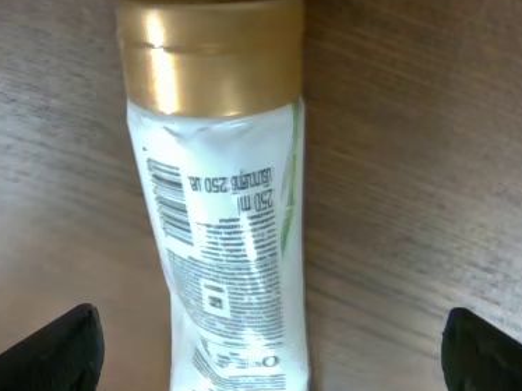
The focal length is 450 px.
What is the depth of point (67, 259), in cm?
20.8
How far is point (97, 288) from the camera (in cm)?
21.2
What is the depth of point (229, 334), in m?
0.146
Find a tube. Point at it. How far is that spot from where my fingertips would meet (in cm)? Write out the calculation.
Where the fingertips would meet: at (269, 330), depth ≈ 9.5 cm
Tube: at (211, 35), depth ≈ 10.4 cm
Ahead = object depth - fingertip depth = 10.4 - 9.5 = 0.9 cm
Right of the fingertips ≈ -1.3 cm
Down from the fingertips ≈ -6.4 cm
Total distance = √(ahead² + right² + down²) = √(0.9² + (-1.3)² + (-6.4)²) = 6.6 cm
